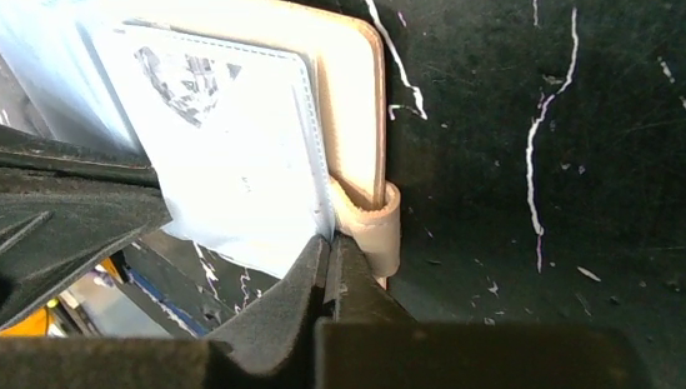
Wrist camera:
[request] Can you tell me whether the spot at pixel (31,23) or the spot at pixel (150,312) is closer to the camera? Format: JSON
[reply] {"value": "spot at pixel (31,23)"}
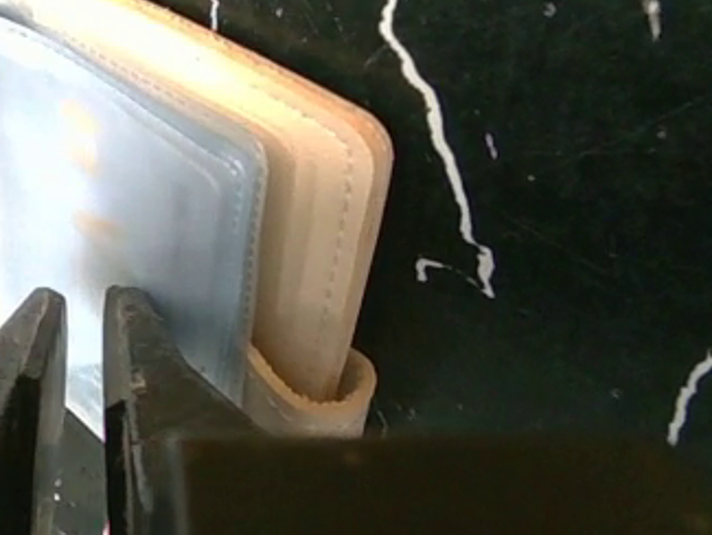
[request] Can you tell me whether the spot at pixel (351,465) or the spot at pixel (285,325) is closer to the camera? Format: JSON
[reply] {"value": "spot at pixel (351,465)"}
